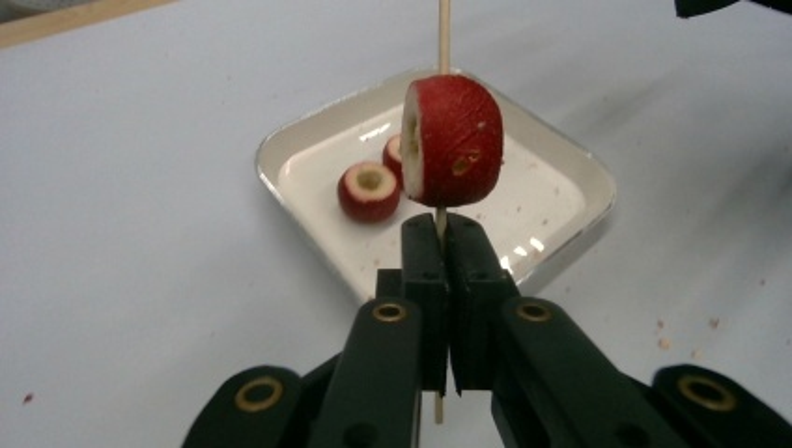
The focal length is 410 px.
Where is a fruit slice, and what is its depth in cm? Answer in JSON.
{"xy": [452, 122], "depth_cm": 7.1}
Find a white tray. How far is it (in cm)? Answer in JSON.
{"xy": [551, 196], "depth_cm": 22.2}
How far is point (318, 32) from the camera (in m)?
0.326
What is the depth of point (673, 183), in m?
0.233
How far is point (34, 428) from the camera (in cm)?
15.0
